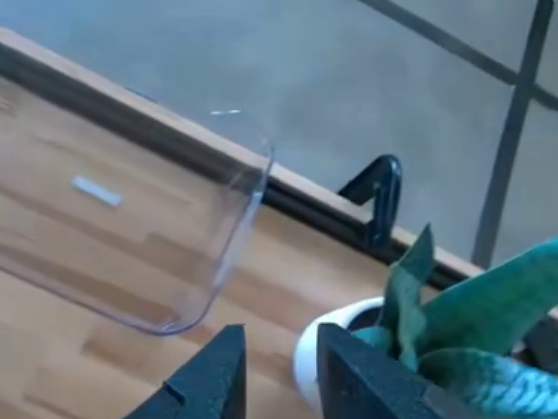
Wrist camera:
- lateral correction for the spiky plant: right 12.3 cm
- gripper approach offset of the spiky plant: 17.5 cm
